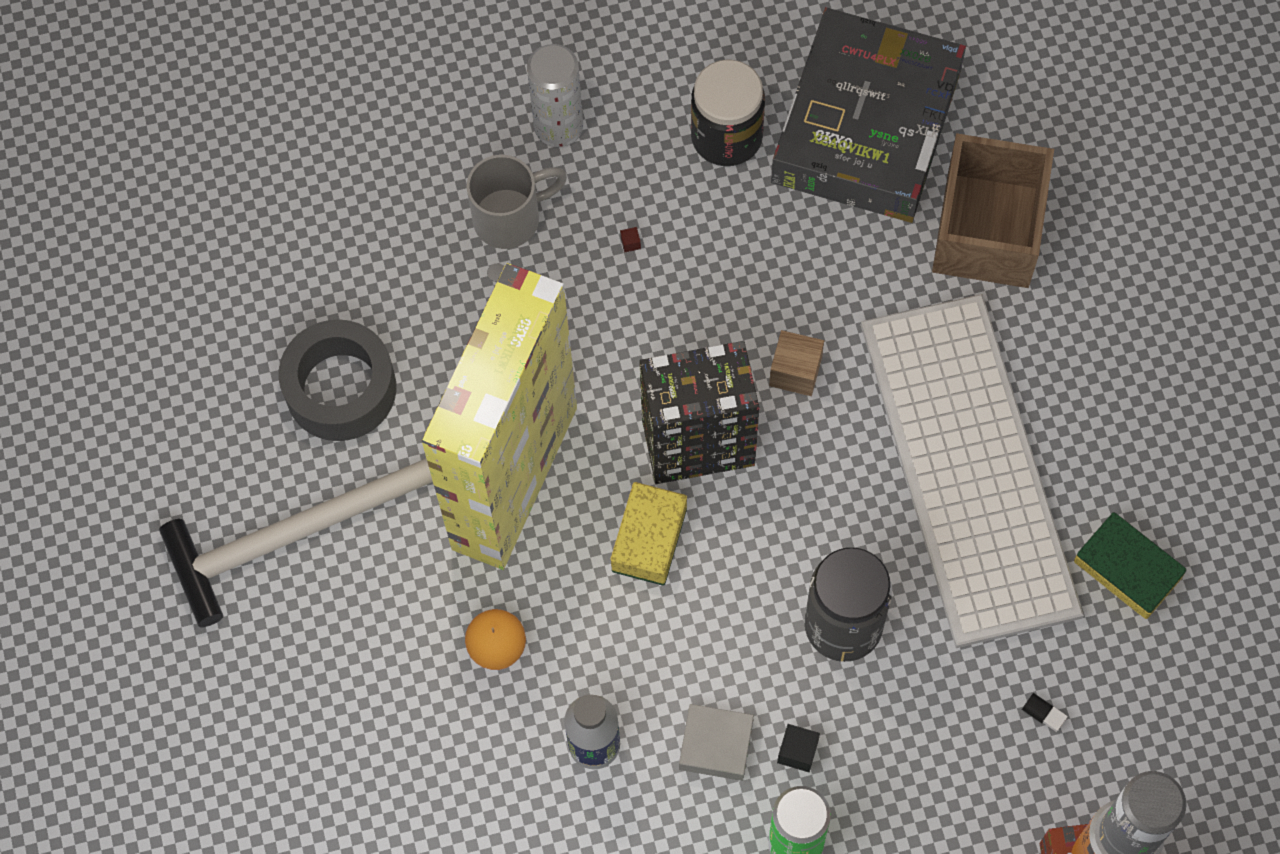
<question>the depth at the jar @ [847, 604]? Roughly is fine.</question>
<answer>2.3m</answer>
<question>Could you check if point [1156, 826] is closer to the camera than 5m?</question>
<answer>yes</answer>
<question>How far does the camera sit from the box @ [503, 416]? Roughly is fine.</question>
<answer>2.2m</answer>
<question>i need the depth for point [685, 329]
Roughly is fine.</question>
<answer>2.6m</answer>
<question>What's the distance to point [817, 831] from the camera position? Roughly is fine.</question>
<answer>2.3m</answer>
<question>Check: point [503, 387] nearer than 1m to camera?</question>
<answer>no</answer>
